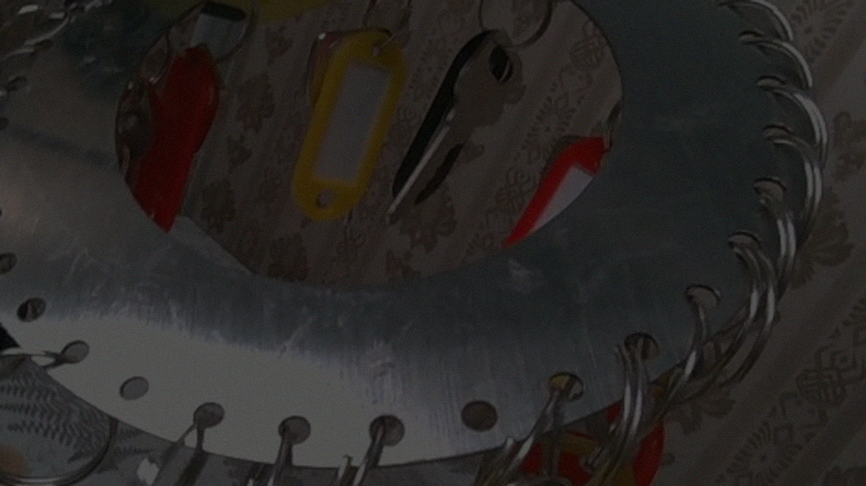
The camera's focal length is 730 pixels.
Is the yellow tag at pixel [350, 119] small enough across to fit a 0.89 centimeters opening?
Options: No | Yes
No
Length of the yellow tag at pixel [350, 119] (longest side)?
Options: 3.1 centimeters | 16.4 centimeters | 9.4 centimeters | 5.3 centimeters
5.3 centimeters
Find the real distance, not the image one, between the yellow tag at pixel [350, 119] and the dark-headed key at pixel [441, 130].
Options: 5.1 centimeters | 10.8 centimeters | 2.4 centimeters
2.4 centimeters
